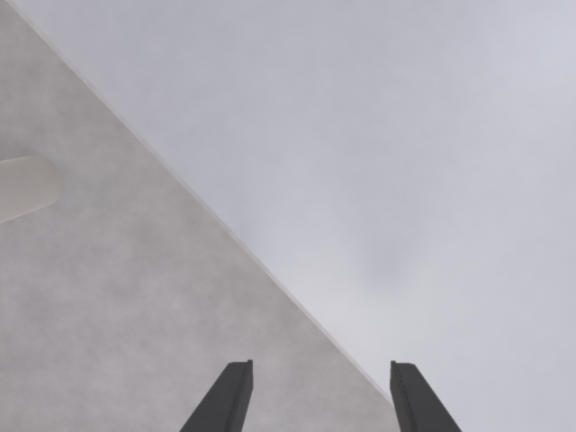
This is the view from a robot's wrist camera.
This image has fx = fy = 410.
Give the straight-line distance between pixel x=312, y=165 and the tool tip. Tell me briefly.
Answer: I estimate 5.2 centimeters.
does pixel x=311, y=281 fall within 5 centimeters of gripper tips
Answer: yes
